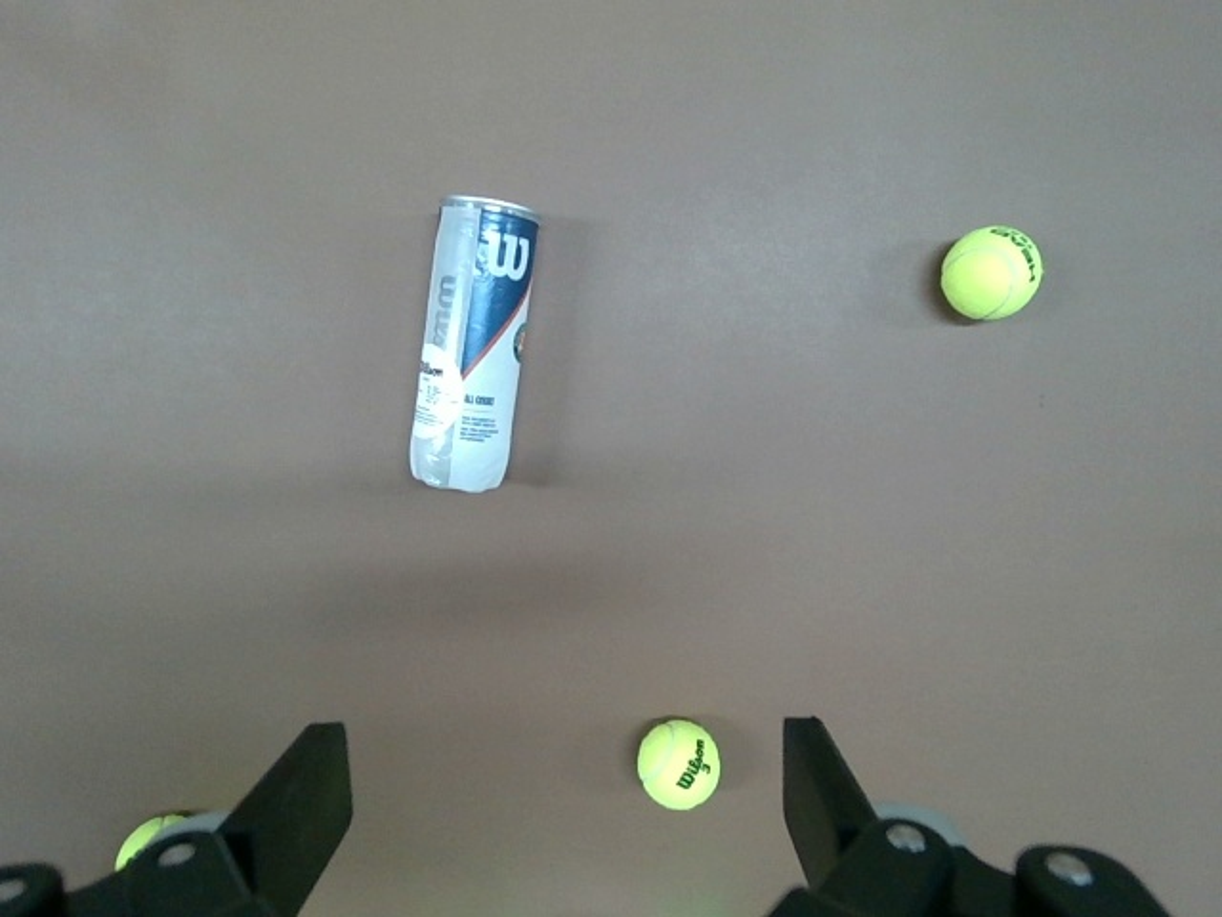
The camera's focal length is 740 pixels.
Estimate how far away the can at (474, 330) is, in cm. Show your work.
Actual size ≈ 20.8 cm
Edge pixels: (455, 488), (491, 200)
Size in the image = sqrt((491 - 455)^2 + (488 - 200)^2) = 290 px
Depth = focal length * actual size / size in the image = 740 * 20.8 / 290 = 53.1 cm
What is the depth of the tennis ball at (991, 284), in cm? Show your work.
Actual size ≈ 6.6 cm
Edge pixels: (991, 226), (991, 319)
Size in the image = 319 - 226 = 93 px
Depth = focal length * actual size / size in the image = 740 * 6.6 / 93 = 52.5 cm
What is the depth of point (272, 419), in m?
0.618
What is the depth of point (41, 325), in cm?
61.4
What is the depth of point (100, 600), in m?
0.650
